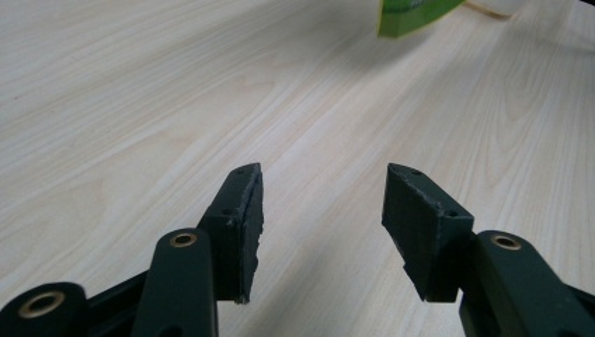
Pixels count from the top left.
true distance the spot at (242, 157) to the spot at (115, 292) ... 12.9 centimeters
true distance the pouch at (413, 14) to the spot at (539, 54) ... 17.6 centimeters
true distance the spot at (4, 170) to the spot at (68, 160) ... 2.9 centimeters
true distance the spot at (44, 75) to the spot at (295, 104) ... 17.4 centimeters
